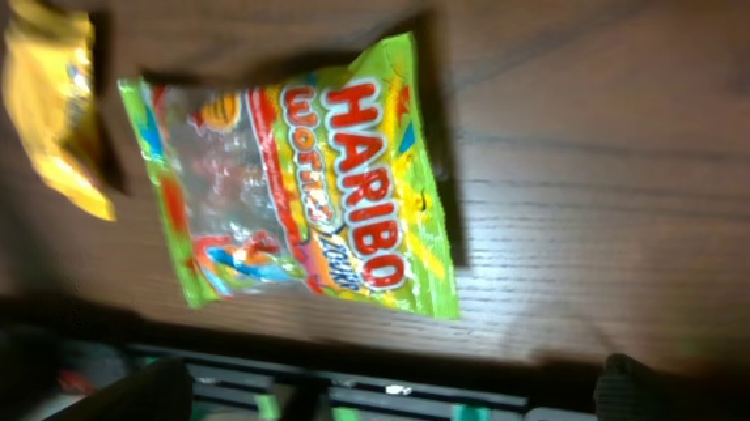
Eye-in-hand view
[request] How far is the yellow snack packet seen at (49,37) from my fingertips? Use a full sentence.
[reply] The straight-line distance between the gripper tips and the yellow snack packet seen at (49,37) is 10.7 inches.
